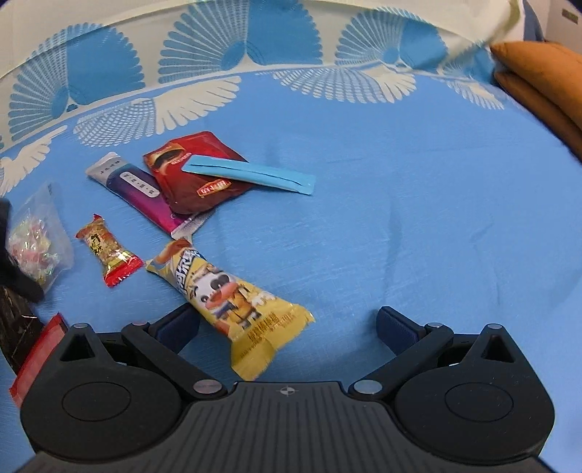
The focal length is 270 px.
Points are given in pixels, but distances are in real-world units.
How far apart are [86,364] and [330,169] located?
20.4 cm

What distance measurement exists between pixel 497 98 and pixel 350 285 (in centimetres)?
62.2

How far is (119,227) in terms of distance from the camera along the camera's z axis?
0.17 metres

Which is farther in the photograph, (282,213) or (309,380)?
(282,213)

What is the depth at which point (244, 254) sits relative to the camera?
0.535 ft

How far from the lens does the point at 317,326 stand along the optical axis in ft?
0.45

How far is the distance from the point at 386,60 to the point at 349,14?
0.11 metres

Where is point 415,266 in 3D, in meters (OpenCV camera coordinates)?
(0.081, 0.015, 0.162)

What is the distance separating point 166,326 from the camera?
0.315 feet

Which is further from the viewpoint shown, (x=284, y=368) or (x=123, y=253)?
(x=123, y=253)

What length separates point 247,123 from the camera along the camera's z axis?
0.817 ft

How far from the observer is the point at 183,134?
237 millimetres

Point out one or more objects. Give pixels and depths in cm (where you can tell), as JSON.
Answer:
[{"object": "blue stick", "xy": [251, 175], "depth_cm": 19.1}, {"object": "red packet", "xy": [36, 356]}, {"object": "dark red sachet", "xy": [195, 178], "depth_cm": 19.0}, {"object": "blue cloth", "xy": [418, 204], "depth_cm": 19.4}, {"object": "small red-gold candy", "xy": [107, 250], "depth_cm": 15.5}, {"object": "orange cushion", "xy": [541, 76]}]

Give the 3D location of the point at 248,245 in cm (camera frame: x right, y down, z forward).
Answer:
(-2.5, 0.1, 16.7)

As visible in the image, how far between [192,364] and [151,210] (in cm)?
11.0

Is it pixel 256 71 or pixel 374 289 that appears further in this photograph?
pixel 256 71

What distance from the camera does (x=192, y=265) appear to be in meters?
0.12

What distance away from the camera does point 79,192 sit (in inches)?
7.52
